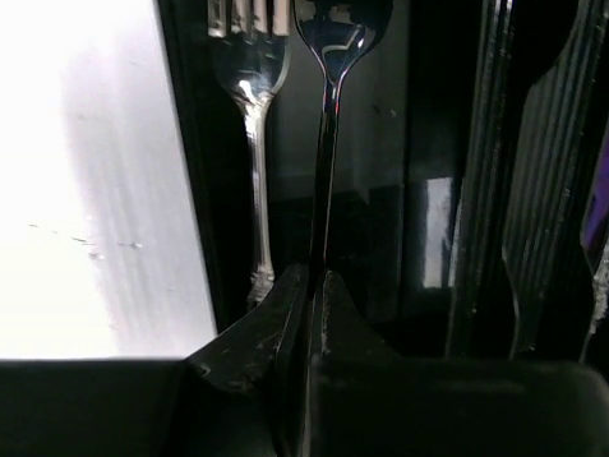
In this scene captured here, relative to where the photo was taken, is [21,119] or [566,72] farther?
[566,72]

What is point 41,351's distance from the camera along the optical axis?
21.5 centimetres

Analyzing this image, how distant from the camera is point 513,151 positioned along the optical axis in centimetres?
21.2

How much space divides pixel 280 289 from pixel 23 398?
3.54 inches

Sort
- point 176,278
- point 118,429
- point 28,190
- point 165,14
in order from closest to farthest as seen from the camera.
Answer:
point 118,429, point 165,14, point 28,190, point 176,278

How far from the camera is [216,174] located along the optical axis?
19.2 cm

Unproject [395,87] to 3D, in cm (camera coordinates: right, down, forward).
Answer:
(3.5, -5.4, 19.0)

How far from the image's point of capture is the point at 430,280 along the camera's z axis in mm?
235

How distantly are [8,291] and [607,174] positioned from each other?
10.33 inches

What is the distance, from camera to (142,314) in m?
0.217

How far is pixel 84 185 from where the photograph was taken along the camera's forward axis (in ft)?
0.612

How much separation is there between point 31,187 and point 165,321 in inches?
3.01

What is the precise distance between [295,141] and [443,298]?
0.357 ft

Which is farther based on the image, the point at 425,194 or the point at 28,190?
the point at 425,194

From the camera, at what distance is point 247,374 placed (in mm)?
72

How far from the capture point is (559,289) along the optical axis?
0.253m

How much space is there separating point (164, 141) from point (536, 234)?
17.4 centimetres

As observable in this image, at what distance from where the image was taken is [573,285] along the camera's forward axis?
25.4cm

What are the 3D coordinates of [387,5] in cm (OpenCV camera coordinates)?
(2.7, -7.2, 15.9)

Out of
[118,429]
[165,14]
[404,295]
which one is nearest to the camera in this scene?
[118,429]

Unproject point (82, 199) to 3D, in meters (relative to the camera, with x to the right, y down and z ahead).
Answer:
(-0.082, -0.011, 0.189)

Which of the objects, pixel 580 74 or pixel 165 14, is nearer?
pixel 165 14
